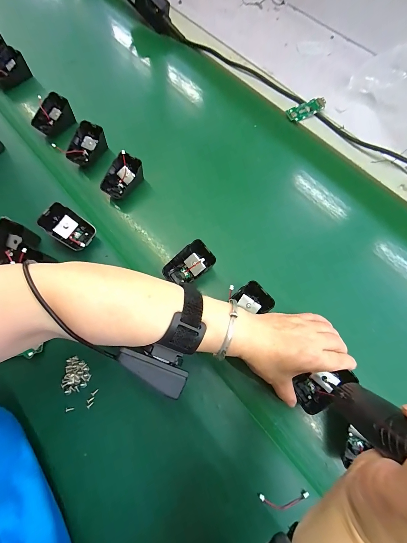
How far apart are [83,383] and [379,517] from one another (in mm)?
298

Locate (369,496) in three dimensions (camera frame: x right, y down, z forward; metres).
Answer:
(0.098, 0.132, 0.145)

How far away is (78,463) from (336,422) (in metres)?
0.30

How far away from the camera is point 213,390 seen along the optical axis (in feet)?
0.99

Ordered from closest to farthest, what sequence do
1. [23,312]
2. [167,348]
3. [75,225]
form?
[23,312] → [167,348] → [75,225]

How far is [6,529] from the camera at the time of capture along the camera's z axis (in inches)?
7.70

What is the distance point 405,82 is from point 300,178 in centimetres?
22.0

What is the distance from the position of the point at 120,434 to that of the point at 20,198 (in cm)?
41.7

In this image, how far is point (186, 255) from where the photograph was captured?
1.142 ft

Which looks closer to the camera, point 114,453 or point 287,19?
point 114,453

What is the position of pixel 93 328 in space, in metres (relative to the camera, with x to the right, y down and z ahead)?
(-0.091, 0.047, 0.203)

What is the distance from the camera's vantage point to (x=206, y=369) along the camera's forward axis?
308 mm

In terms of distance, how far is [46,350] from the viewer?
31.5 centimetres

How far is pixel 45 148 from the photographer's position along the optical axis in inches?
17.40

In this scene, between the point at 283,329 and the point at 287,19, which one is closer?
the point at 283,329

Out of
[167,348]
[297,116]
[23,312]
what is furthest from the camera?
[297,116]

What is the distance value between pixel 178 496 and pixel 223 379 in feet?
0.43

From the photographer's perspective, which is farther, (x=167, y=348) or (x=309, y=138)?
(x=309, y=138)

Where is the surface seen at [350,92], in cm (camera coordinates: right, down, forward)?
(27.8, -33.9, 46.6)

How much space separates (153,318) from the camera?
212 mm

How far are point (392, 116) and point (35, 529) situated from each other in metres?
0.76

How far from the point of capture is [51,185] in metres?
0.45

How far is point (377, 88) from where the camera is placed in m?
0.45
